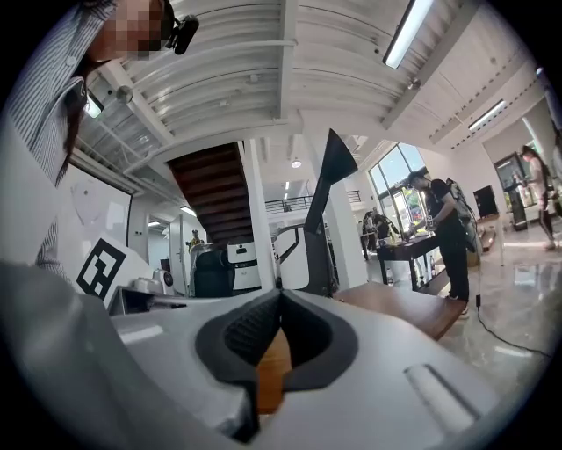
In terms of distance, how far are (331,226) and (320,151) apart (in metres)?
0.889

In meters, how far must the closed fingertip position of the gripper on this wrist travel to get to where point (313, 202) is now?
0.311

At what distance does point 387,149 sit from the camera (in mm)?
4909

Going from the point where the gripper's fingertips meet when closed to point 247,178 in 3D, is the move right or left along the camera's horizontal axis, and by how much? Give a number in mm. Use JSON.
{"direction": "left", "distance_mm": 438}

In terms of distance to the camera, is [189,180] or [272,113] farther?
[189,180]

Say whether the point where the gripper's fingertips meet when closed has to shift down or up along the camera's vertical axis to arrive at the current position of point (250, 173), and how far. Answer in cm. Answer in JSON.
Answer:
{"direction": "up", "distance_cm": 69.2}

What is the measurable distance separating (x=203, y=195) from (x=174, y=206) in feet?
5.149

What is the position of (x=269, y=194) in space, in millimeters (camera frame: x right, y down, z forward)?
(-666, -1444, 6523)

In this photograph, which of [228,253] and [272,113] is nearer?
[272,113]

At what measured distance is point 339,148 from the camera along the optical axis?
11.88 inches

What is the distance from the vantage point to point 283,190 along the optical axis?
671.3cm

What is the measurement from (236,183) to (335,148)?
2245 millimetres

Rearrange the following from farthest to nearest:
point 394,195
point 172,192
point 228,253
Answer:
point 394,195
point 172,192
point 228,253

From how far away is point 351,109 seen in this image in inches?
61.62

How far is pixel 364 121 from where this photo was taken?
1.727 metres

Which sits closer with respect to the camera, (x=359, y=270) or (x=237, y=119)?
(x=359, y=270)

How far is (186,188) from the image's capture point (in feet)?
7.046

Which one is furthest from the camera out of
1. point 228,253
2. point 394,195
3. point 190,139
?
point 394,195

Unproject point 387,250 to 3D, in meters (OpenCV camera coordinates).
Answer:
(1.187, 0.310, 1.247)

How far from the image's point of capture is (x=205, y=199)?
92.93 inches

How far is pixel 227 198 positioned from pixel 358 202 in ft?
22.121

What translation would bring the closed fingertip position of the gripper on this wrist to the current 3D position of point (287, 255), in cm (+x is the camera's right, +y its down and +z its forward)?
(7.4, 36.0, 157.5)

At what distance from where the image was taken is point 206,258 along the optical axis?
105.0 cm

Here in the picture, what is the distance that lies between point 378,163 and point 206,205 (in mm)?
8126

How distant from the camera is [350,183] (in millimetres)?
6881

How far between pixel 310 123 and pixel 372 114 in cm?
128.3

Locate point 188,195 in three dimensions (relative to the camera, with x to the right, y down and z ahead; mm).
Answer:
(-1824, -541, 2225)
